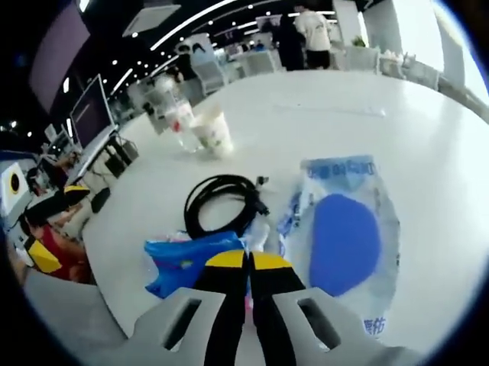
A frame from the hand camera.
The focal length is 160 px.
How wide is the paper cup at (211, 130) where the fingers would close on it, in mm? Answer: Probably around 54 mm.
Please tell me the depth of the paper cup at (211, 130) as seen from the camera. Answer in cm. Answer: 26 cm, roughly.
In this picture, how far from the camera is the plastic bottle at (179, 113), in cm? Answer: Approximately 28 cm.
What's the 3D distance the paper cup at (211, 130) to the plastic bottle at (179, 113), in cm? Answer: Straight line: 9 cm.
